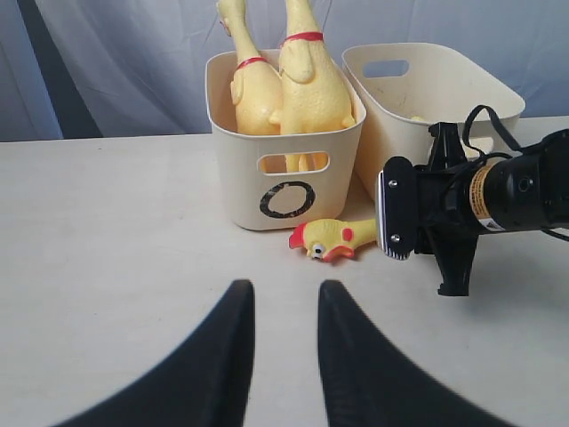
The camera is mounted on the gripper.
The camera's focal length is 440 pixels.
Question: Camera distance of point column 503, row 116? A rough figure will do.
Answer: 0.54 meters.

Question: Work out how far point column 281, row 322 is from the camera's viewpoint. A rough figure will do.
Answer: 0.44 meters.

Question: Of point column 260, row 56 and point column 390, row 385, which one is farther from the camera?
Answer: Point column 260, row 56.

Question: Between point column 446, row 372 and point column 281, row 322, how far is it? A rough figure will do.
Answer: 0.16 meters.

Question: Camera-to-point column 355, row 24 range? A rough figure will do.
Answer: 0.80 meters.

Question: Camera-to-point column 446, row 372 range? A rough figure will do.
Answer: 0.40 meters.

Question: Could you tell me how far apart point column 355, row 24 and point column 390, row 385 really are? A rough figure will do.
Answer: 0.81 meters.

